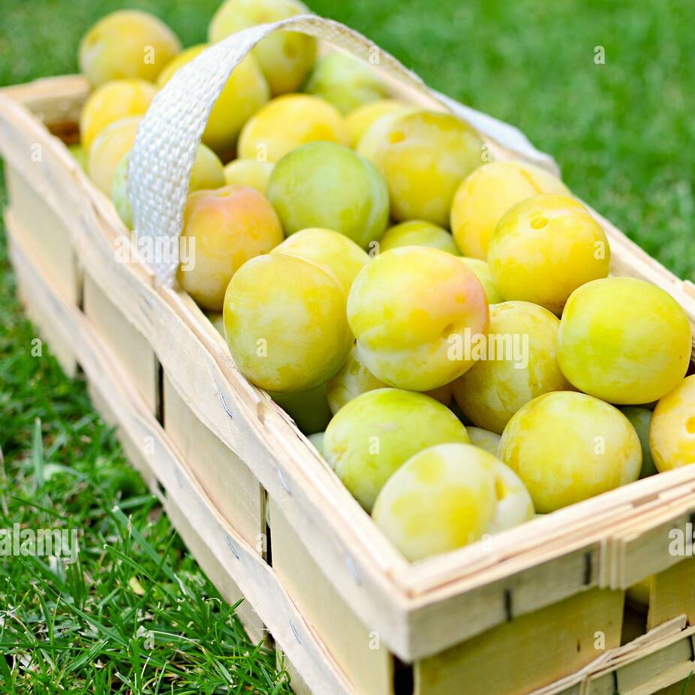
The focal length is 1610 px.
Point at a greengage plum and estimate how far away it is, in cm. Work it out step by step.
Position in the image: (449, 500)
Edge pixels: (373, 516), (523, 485)
Size in pixels = sqrt((523 - 373)^2 + (516 - 485)^2) = 153 px
Actual size: about 4.6 cm
Depth = focal length * actual size / size in pixels = 1610 * 4.6 / 153 = 48.4 cm
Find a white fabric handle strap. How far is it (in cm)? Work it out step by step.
Position in the image: (192, 114)
Edge pixels: (130, 164), (511, 126)
Size in pixels = sqrt((511 - 130)^2 + (164 - 126)^2) = 383 px
Actual size: about 13.8 cm
Depth = focal length * actual size / size in pixels = 1610 * 13.8 / 383 = 58.0 cm
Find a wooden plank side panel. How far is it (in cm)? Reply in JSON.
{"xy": [192, 494], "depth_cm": 59.0}
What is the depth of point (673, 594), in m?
0.506
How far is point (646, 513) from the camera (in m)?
0.483
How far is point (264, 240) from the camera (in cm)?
59.1
